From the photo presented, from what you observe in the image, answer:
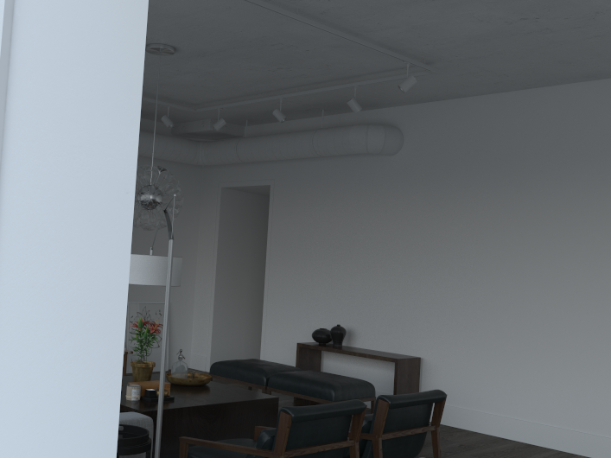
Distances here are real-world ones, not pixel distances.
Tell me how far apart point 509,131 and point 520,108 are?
236 mm

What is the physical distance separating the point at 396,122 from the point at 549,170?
184 cm

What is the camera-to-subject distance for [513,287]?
23.5 feet

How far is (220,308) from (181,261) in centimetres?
499

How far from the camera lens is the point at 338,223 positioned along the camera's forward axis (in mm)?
8695

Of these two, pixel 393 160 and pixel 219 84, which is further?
pixel 393 160

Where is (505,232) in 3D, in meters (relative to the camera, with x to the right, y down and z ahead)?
(1.87, 0.03, 7.27)

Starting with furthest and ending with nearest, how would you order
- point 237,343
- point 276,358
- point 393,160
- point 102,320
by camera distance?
point 237,343 > point 276,358 > point 393,160 > point 102,320

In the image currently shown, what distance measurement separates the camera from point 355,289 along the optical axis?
8.45m

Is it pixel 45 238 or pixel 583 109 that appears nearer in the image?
pixel 45 238

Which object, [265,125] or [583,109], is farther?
[265,125]

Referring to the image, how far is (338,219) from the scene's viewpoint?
8694 millimetres

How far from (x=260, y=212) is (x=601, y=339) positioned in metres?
5.28

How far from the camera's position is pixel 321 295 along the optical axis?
879 cm

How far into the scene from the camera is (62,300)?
5.63 ft

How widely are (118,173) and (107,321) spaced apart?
0.36m

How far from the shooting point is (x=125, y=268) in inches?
72.4

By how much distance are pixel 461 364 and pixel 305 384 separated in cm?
164

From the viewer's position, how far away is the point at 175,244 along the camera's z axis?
1011 centimetres

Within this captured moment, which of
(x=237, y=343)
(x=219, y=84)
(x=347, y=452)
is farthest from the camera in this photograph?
(x=237, y=343)

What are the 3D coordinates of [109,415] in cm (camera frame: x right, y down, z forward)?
(-47, 44, 181)

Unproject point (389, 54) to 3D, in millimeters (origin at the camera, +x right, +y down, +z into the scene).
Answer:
(652, -1365, 5996)

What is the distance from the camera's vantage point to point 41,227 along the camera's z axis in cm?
168
